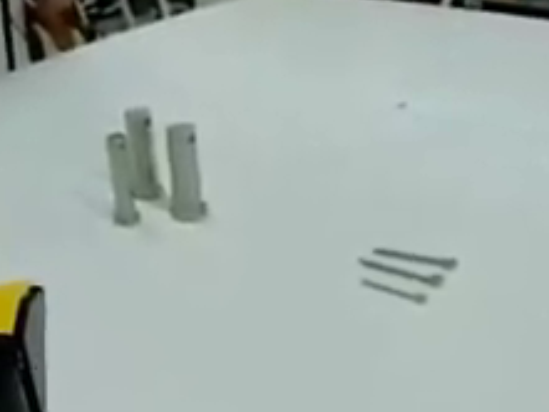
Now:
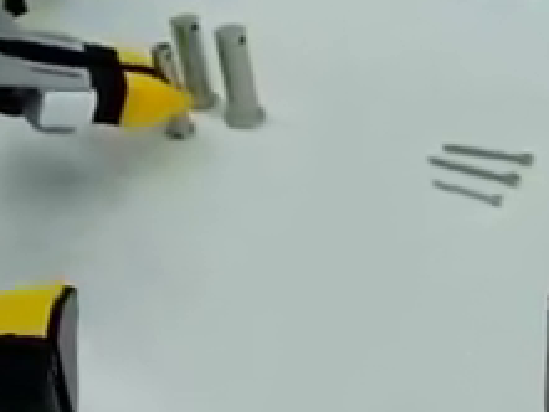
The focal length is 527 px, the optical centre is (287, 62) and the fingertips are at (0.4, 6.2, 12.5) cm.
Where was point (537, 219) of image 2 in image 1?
[460, 317]
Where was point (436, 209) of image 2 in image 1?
[364, 306]
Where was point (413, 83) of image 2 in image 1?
[347, 189]
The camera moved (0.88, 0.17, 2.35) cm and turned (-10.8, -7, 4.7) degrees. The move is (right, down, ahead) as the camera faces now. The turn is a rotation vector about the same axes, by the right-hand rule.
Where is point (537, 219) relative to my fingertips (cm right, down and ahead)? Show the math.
Match in image 1: (460, 317)
Lens distortion: too large to triangulate
Estimated depth: about 23.0 cm
Right of the camera: about 12.3 cm
Down from the camera: about 7.8 cm
From the fingertips = (right, down, depth) - fingertips = (12.3, 7.8, 23.0) - (0.4, 6.2, 12.5) = (11.9, 1.6, 10.5) cm
Would closing now pinch that exact spot? no
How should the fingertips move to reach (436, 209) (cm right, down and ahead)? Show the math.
Match in image 1: (364, 306)
Lens distortion: too large to triangulate
Estimated depth: about 24.9 cm
Right of the camera: about 7.5 cm
Down from the camera: about 7.4 cm
From the fingertips = (right, down, depth) - fingertips = (7.5, 7.4, 24.9) - (0.4, 6.2, 12.5) = (7.1, 1.2, 12.4) cm
Would closing now pinch that exact spot? no
